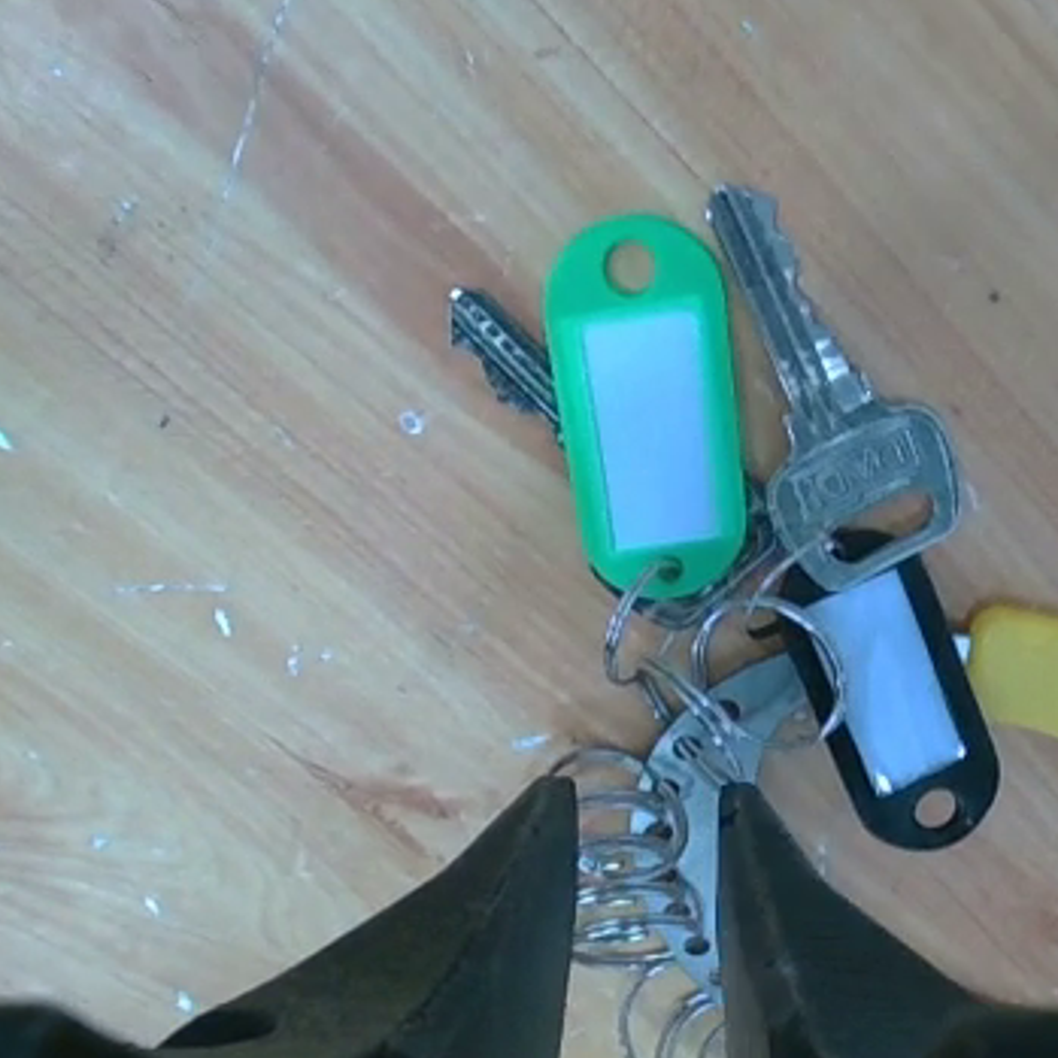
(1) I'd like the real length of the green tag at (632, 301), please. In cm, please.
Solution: Approximately 4.8 centimeters.
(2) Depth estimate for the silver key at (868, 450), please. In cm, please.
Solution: Looks like 15.3 centimeters.
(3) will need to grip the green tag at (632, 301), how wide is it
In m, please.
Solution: 0.021 meters, roughly.
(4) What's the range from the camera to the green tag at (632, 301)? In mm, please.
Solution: The green tag at (632, 301) sits about 140 millimeters away.
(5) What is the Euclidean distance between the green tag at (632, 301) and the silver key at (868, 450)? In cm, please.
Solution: I'd say 3.6 centimeters.
